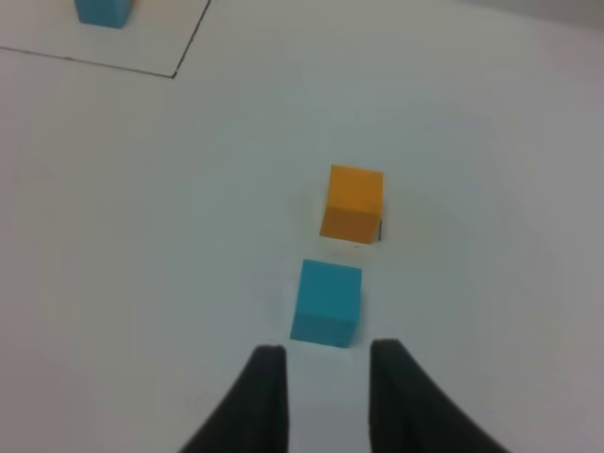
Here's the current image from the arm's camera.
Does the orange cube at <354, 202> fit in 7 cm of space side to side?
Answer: yes
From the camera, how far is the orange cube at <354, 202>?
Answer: about 41.0 cm
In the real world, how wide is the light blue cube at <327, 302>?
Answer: about 4.0 cm
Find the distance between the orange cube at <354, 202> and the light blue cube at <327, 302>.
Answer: about 8.4 cm
